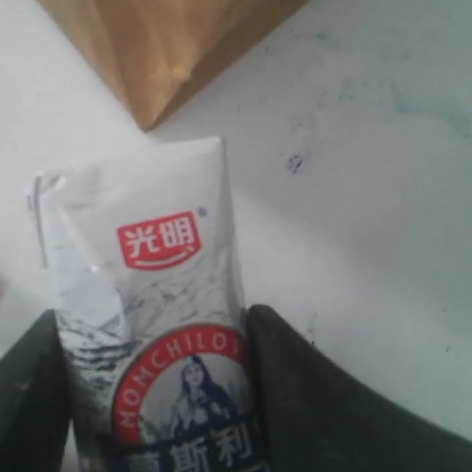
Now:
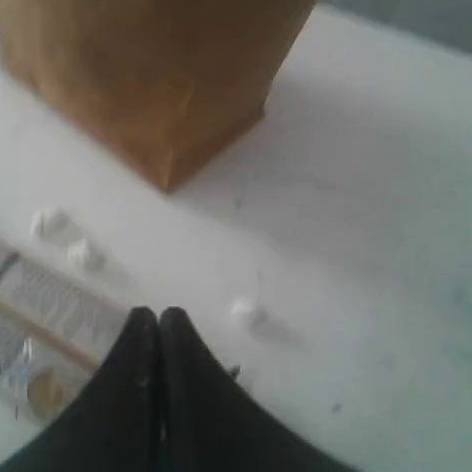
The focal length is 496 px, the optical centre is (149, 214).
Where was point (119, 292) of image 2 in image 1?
hidden
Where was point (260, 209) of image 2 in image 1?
[335, 170]
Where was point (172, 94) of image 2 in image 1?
out of view
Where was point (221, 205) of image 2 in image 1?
[258, 155]
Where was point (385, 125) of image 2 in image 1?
out of view
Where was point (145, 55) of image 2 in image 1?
out of view
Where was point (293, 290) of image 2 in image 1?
[373, 357]
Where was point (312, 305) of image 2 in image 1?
[401, 387]
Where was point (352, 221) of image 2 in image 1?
out of view
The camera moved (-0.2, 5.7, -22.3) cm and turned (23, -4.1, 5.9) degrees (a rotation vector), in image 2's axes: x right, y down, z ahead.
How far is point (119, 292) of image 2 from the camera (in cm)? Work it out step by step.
Same point in image 1: hidden, so can't triangulate
Estimated depth ≈ 35.9 cm
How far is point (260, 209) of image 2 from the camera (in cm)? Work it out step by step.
Same point in image 1: (335, 170)
Lens distortion: small
Without the rotation = (335, 170) rotated by (-23, 4.1, -5.9) degrees = (390, 353)
Shift in y = 353 − 209 = 144 px
Pixels from centre = 353 − 214 = 139 px
Depth = (focal length × move down − pixels from centre × move ahead) / shift = (496 × 5.7 − 139 × (-22.3)) / 144 = (2827.2 − (-3099.7)) / 144 = 5926.9 / 144 = 41.2 cm
